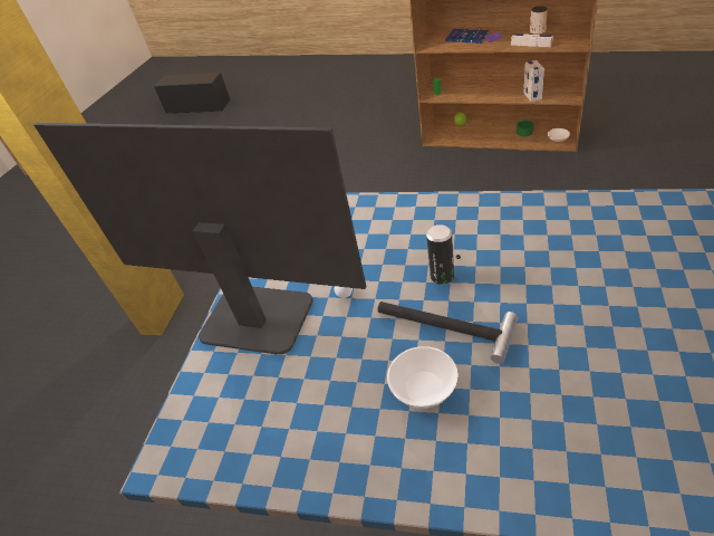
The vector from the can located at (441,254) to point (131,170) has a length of 61 centimetres.
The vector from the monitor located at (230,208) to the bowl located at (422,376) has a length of 47 centimetres.
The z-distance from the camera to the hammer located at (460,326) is 106 centimetres.
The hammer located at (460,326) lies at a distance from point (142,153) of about 66 centimetres.
